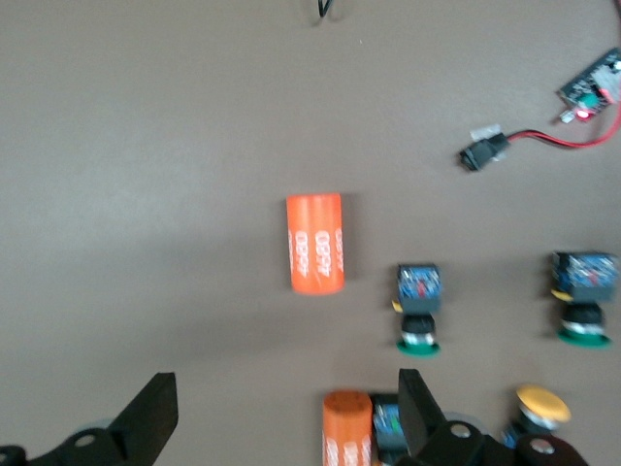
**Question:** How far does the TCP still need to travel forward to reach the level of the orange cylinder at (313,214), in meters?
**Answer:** Approx. 0.147 m

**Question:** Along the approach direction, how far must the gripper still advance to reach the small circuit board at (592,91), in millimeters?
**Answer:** Approx. 154 mm

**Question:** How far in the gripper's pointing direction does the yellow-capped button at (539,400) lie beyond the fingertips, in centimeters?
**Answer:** Approx. 15.6 cm

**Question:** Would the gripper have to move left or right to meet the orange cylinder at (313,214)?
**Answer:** Right

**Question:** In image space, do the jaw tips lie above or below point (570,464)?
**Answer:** Above

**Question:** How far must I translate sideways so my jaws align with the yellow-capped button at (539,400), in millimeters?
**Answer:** Right by 209 mm

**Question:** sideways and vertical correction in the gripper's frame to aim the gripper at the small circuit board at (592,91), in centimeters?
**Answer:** Right by 23.6 cm, then up by 16.7 cm

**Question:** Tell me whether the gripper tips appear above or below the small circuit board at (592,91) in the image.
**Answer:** Below

